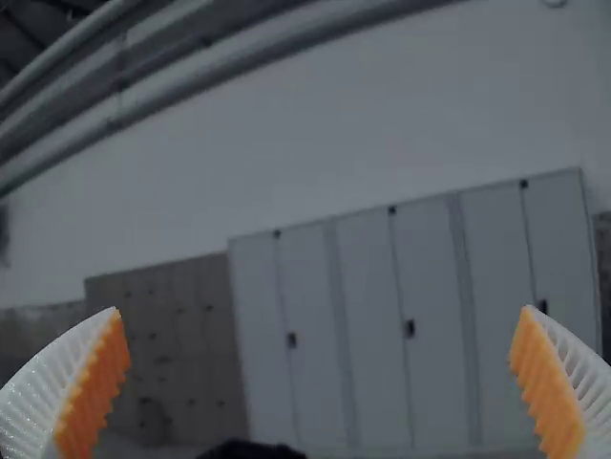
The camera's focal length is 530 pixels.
Looking at the point at (153,198) and the point at (591,335), the one further back is the point at (153,198).
Looking at the point at (319,21) and the point at (70,318), the camera sits closer to the point at (319,21).
The depth of the point at (447,436) is 3.56 m.
